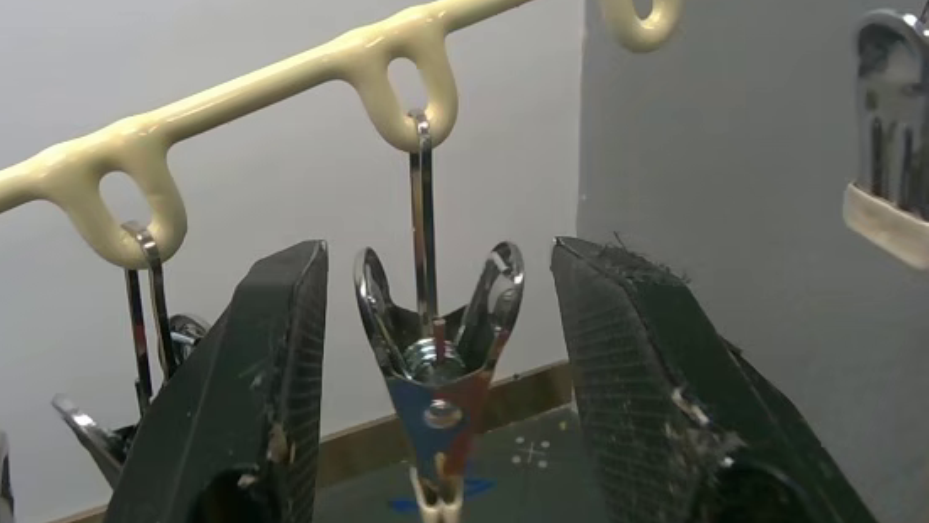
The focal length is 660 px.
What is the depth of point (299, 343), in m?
0.076
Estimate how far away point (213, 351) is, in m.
0.072
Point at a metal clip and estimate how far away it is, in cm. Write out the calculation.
Position in the image: (435, 360)
Edge pixels: (360, 311), (501, 350)
Size in the image = √((501 - 360)² + (350 - 311)²) = 146 px
Actual size ≈ 2.8 cm
Distance from the camera = focal length × actual size / size in the image = 660 × 2.8 / 146 = 12.7 cm
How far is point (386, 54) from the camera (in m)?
0.110
